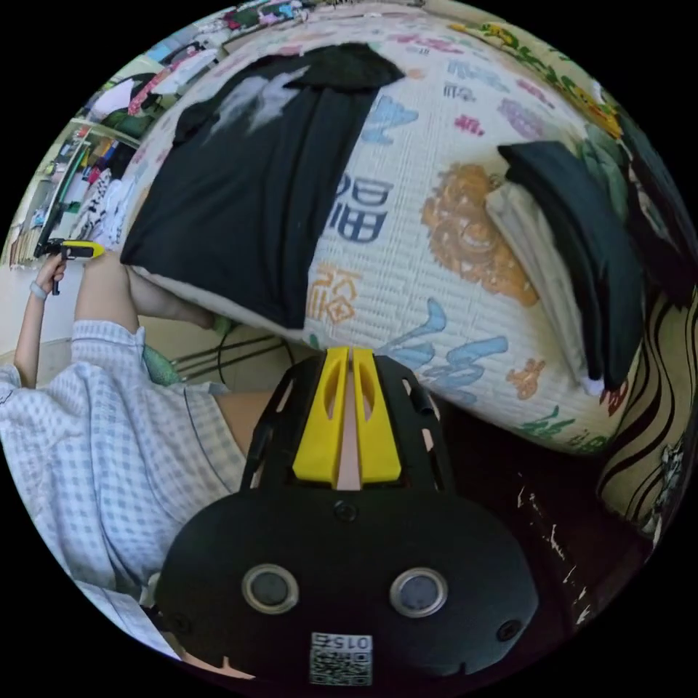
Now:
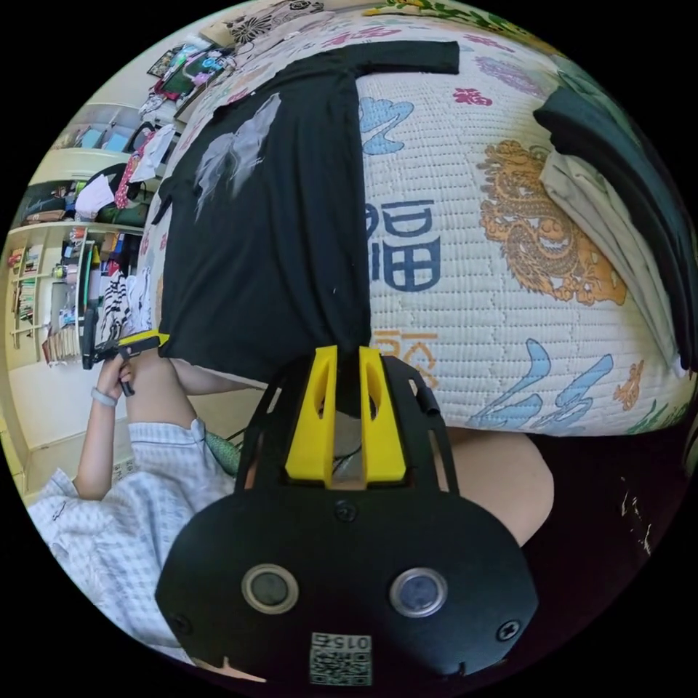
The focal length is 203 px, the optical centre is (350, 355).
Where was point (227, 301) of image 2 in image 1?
[208, 216]
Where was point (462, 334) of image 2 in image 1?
[380, 280]
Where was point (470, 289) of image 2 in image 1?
[395, 251]
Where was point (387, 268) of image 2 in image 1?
[342, 222]
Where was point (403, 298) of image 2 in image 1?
[346, 245]
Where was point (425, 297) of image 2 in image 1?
[362, 248]
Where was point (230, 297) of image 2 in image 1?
[212, 213]
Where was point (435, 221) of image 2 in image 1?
[388, 200]
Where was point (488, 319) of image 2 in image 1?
[403, 275]
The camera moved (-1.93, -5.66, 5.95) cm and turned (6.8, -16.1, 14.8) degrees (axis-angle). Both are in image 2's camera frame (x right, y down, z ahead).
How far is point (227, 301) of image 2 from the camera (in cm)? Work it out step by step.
Same point in image 1: (208, 216)
Lens distortion: too large to triangulate
Estimated depth ≈ 25.2 cm
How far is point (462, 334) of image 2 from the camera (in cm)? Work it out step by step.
Same point in image 1: (380, 280)
Lens distortion: too large to triangulate
Estimated depth ≈ 15.8 cm
